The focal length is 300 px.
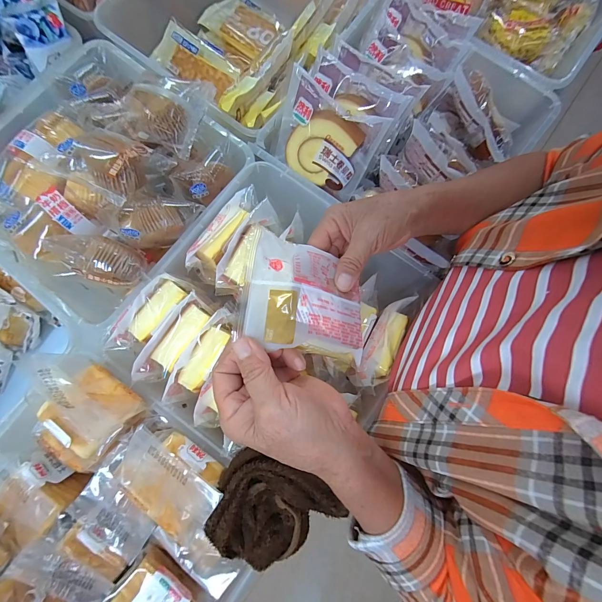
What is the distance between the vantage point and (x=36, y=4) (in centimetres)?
34.5

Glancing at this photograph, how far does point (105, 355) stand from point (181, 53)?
17.50 inches

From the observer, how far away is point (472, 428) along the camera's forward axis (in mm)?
199

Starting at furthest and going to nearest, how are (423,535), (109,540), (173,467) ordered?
(109,540) > (173,467) > (423,535)

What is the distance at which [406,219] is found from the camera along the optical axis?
26.1 cm

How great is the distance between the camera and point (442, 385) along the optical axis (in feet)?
0.749

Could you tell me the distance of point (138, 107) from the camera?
325 millimetres

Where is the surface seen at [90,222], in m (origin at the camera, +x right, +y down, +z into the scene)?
(-0.229, -0.085, 0.332)

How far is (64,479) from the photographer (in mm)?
332

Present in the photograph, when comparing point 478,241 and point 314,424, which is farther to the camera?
point 478,241

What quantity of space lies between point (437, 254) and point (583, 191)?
0.398 feet

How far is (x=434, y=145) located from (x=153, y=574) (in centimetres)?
51.6

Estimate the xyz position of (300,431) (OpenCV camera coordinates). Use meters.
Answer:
(0.000, 0.078, 0.181)

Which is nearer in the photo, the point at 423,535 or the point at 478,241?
the point at 423,535

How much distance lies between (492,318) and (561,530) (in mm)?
124

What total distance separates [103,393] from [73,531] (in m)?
0.143

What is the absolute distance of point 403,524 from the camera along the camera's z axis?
0.213 m

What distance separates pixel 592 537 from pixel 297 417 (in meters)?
0.142

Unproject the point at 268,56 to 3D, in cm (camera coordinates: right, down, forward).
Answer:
(-3.9, -29.5, 36.8)

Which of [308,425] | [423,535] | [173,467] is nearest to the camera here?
[308,425]

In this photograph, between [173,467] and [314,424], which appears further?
[173,467]

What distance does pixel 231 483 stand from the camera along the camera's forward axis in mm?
267

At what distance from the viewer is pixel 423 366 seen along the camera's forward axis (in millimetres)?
257
